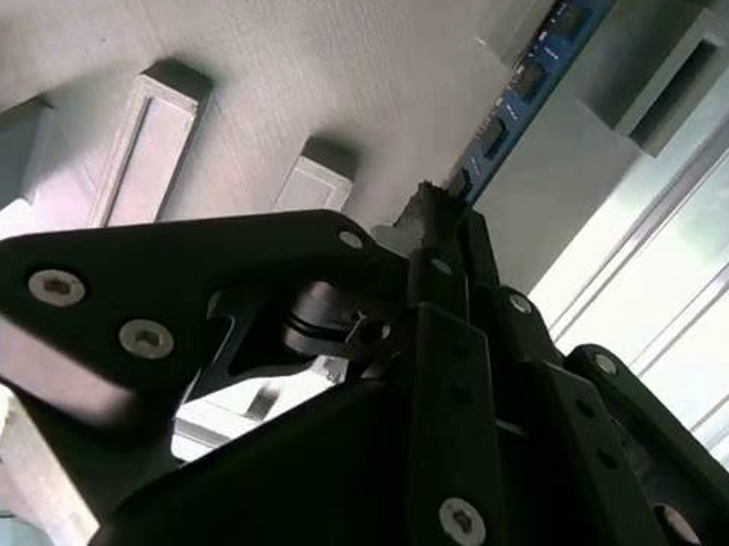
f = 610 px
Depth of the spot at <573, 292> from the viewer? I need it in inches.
8.3 in

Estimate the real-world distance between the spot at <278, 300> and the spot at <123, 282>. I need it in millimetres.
32 mm

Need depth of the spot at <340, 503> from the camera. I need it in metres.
0.070 m

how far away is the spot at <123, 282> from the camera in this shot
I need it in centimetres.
8.4 cm

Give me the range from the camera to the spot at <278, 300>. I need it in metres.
0.110 m

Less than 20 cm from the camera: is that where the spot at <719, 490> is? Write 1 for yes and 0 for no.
1

